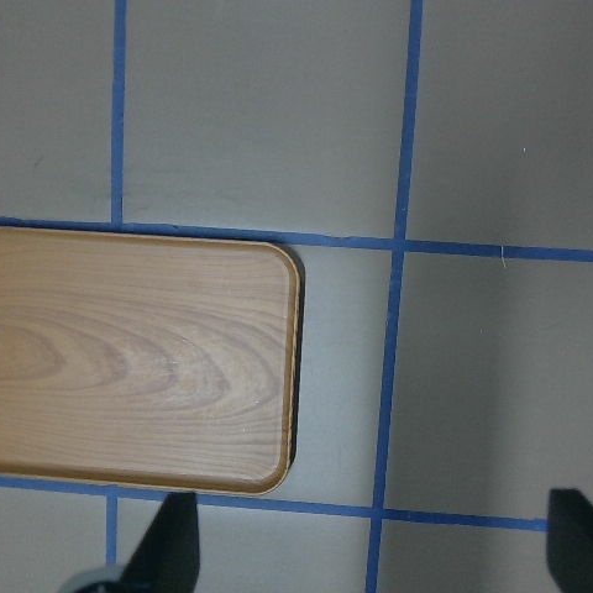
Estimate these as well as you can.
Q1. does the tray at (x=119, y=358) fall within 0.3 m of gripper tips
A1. no

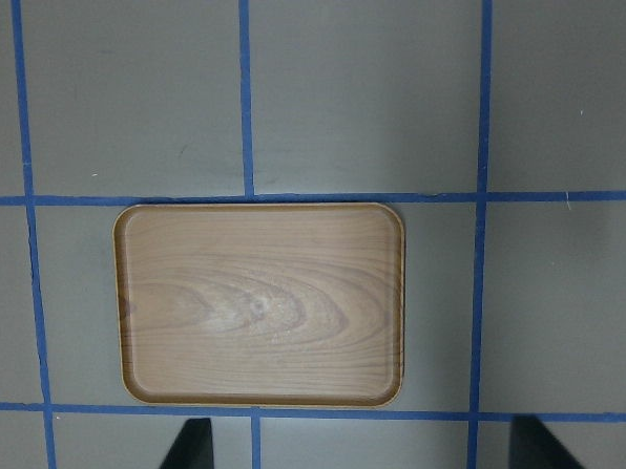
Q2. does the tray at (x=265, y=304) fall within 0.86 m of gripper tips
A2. yes

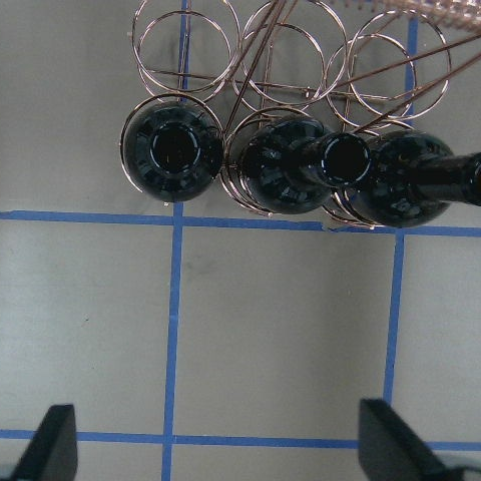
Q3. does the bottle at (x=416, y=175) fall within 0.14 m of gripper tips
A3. no

